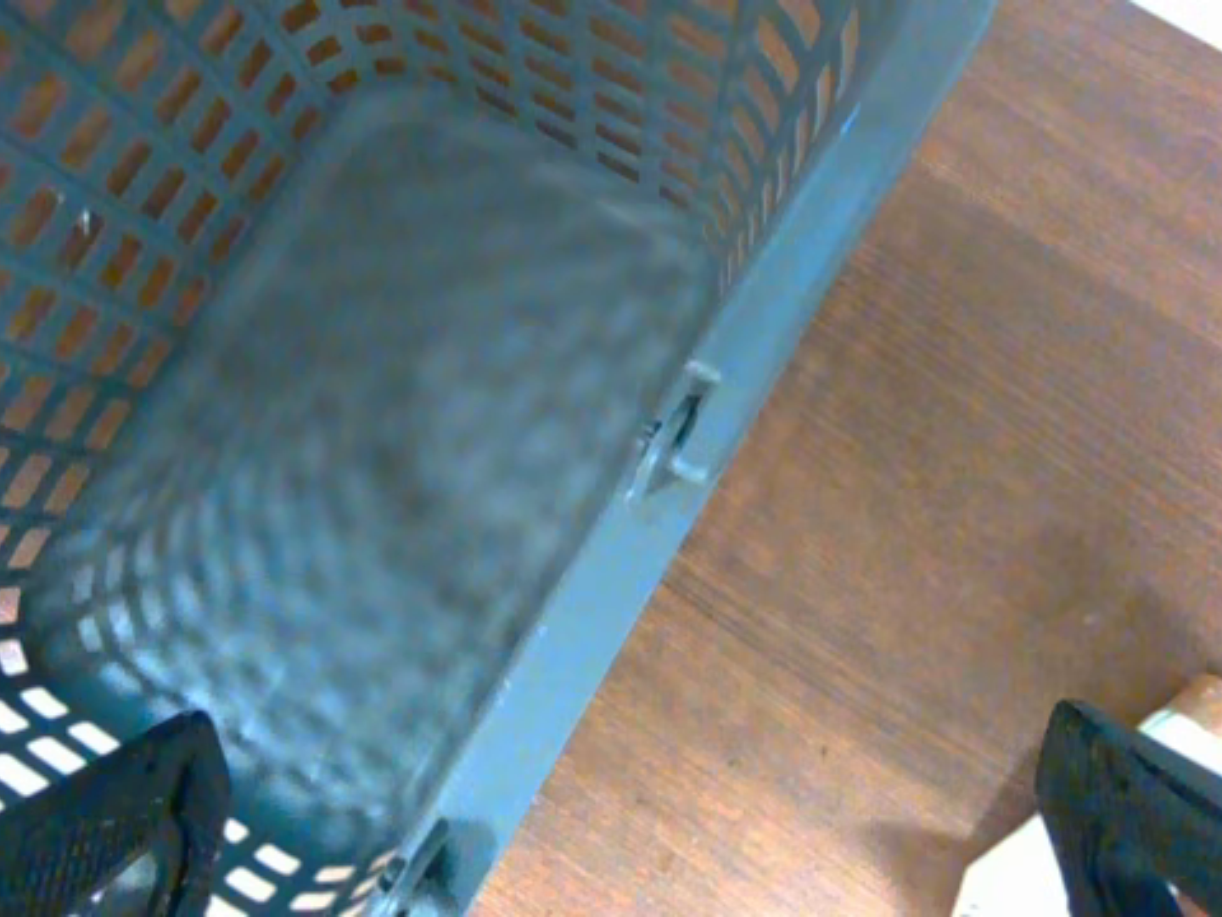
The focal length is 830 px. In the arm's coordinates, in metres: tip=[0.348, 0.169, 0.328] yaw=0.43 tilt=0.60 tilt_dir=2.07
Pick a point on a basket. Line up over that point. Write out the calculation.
Basket: pixel (322, 281)
Where the gripper would land: (667, 619)
Offset right in the picture ≈ -0.179 m
Offset up in the picture ≈ 0.170 m
Picture right, in the arm's axes = (cos(yaw), sin(yaw)) = (cos(0.43), sin(0.43)) = (0.909, 0.417)
Picture up, in the arm's axes = (-sin(yaw), cos(yaw)) = (-0.417, 0.909)
Move = offset right * picture right + offset up * picture up = -0.179 * (0.909, 0.417) + 0.170 * (-0.417, 0.909) = (-0.234, 0.080) m
Goal = tip + move = (0.348, 0.169) + (-0.234, 0.080) = (0.114, 0.249) m
Length of the move = sqrt((-0.234)^2 + 0.080^2) = 0.247 m
Lined up before the move (within 0.02 m)? 0.247 >= 0.02, so no
